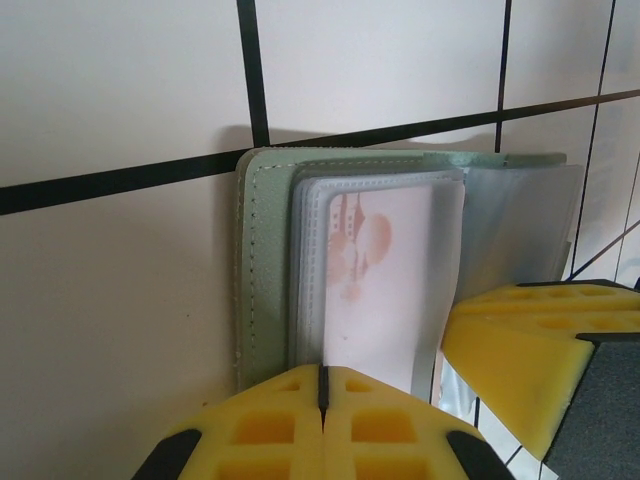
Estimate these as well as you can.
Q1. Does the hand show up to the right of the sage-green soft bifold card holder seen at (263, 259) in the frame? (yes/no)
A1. yes

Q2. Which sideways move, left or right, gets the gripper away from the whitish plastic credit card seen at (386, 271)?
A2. left

